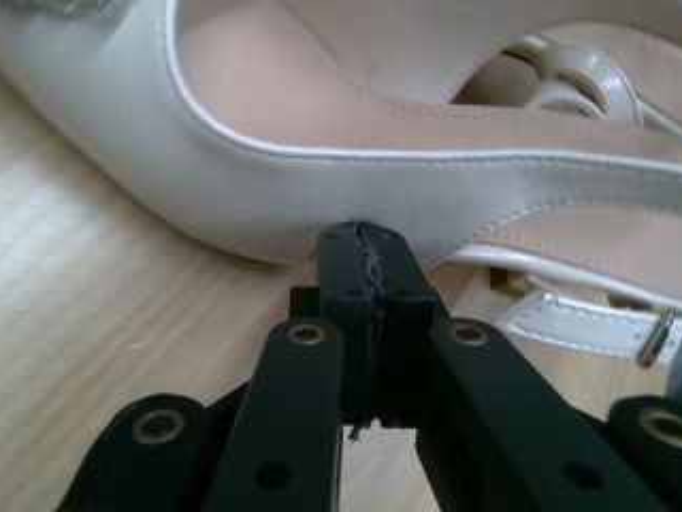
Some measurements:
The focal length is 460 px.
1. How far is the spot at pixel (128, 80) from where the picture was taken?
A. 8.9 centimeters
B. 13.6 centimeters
A
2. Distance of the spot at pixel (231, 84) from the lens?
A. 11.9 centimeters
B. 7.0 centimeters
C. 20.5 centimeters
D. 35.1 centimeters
A
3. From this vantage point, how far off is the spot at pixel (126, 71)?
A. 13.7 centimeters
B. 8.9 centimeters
B
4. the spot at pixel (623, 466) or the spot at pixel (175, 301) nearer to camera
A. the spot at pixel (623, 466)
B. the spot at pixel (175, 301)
A
